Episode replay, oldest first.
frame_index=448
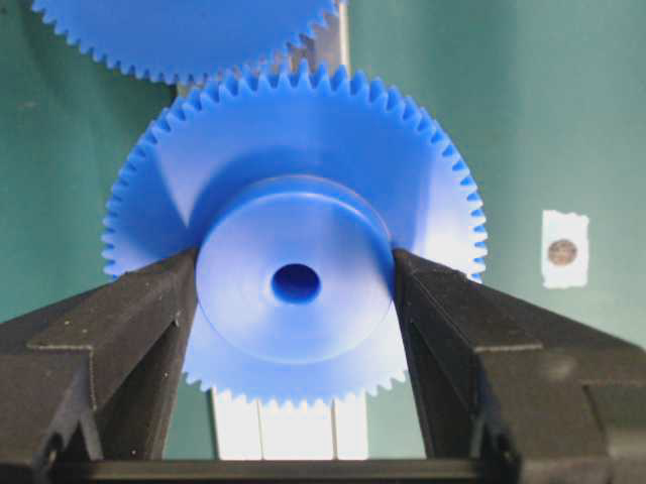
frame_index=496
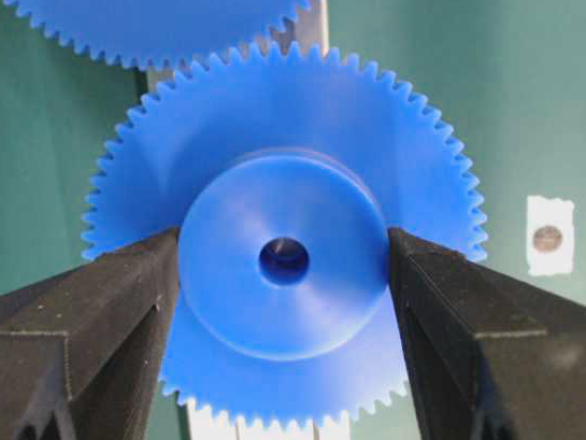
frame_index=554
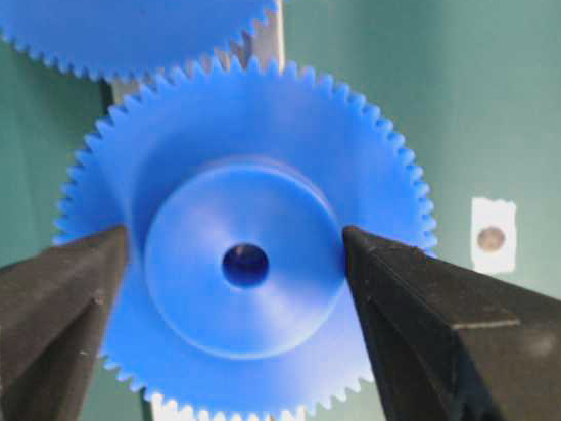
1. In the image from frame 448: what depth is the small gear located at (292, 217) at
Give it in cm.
14.9
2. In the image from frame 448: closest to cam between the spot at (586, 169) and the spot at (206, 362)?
spot at (206, 362)
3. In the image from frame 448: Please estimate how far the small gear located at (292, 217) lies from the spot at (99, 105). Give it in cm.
14.4
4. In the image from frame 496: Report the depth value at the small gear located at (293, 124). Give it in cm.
16.5
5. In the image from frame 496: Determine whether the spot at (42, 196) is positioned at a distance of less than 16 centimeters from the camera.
no
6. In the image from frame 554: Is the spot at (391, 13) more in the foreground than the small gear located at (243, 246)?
no
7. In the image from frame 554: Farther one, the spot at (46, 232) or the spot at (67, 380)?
spot at (46, 232)
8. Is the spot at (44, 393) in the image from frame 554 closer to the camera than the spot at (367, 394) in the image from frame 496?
yes
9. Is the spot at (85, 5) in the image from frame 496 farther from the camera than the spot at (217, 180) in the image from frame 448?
yes
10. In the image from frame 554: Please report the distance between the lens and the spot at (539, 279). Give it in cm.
26.2
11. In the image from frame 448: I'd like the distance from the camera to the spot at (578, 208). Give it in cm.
25.1
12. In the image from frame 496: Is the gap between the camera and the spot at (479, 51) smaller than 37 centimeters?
yes
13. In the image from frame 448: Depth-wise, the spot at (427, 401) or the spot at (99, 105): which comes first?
spot at (427, 401)
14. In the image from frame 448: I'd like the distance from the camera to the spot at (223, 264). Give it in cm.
15.4
